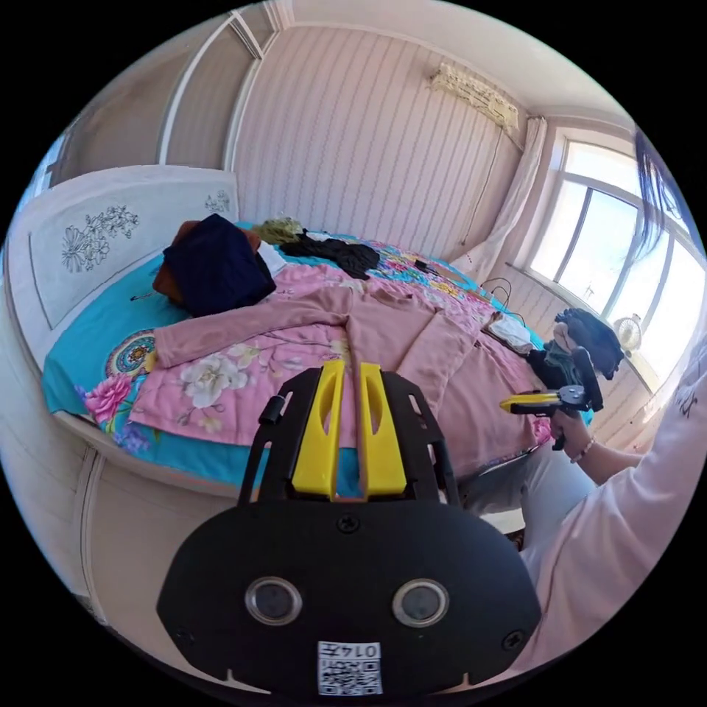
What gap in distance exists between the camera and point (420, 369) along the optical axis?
0.456 metres

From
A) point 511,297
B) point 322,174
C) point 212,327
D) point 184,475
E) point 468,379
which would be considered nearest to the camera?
point 184,475

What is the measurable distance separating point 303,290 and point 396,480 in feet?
2.190

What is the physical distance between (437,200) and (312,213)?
119.4cm

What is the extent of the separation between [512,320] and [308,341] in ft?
3.531

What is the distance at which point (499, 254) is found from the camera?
1.773 meters

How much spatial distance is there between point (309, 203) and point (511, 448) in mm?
2119

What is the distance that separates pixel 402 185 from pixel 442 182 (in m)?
0.406

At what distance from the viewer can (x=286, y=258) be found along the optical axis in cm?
87.9

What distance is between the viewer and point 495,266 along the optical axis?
6.085 ft

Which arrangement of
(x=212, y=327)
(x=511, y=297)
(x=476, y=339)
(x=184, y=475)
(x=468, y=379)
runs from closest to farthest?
(x=184, y=475) → (x=212, y=327) → (x=468, y=379) → (x=476, y=339) → (x=511, y=297)

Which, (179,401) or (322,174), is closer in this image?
(179,401)

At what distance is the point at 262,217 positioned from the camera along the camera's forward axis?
1.516 m

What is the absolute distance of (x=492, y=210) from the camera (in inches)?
62.31

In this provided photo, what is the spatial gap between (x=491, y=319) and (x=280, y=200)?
1898mm

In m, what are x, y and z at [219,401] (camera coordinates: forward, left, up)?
(0.295, 0.225, -0.067)

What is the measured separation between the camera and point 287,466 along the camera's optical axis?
0.210 ft

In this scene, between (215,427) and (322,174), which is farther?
(322,174)

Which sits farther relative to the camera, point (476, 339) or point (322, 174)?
point (322, 174)

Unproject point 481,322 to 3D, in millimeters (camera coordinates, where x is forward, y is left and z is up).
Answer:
(861, -586, 179)

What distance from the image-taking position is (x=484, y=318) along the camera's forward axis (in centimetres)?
90.9

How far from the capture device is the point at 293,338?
1.465ft

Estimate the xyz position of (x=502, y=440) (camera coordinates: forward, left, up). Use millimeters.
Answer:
(407, -355, -193)
